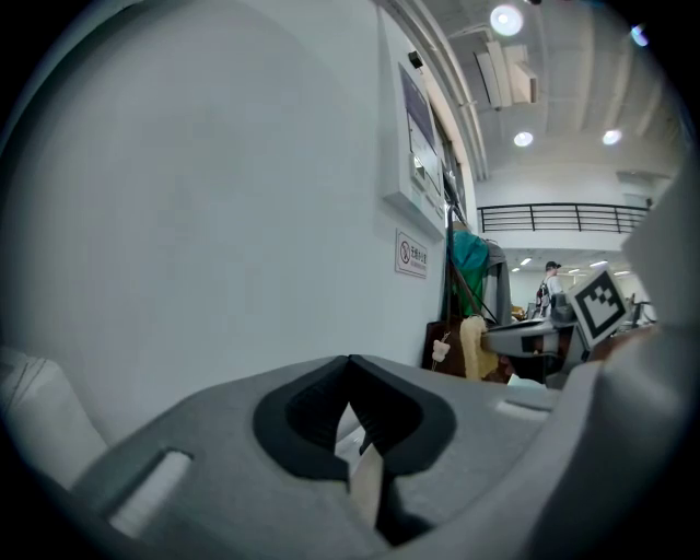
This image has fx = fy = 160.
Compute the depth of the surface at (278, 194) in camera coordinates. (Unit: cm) 19.4 cm
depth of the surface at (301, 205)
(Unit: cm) 22.1 cm
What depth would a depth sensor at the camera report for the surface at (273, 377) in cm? 7.1 cm
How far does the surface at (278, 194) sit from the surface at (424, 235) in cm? 54.9 cm
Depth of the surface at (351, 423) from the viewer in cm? 31.1 cm
